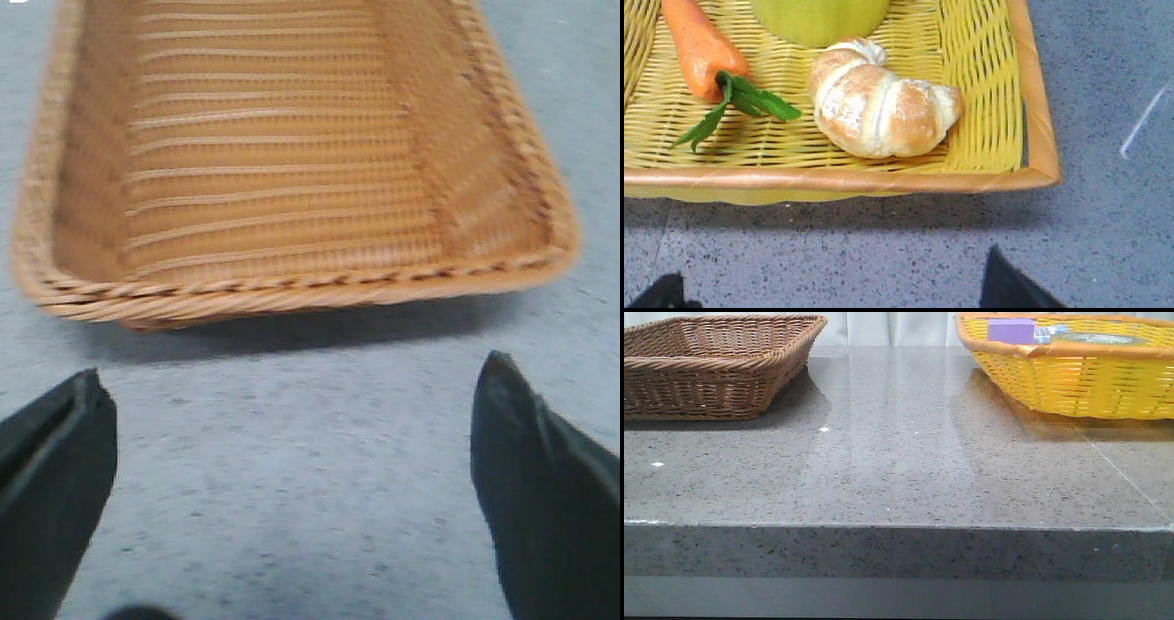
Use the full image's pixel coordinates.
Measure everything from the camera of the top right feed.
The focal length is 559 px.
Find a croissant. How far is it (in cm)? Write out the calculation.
Pixel: (880, 107)
Opposite edges: (811, 69), (940, 142)
Apparent size = sqrt((940 - 811)**2 + (142 - 69)**2) = 148 px
Real size ~ 8.9 cm
Distance = focal length * real size / apparent size = 559 * 8.9 / 148 = 33.6 cm
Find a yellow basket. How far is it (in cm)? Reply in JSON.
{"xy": [762, 176], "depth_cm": 26.6}
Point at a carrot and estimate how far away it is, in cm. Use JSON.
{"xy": [699, 39], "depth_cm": 35.9}
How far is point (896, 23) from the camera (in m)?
0.431
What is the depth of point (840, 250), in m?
0.332
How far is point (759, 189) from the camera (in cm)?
26.9
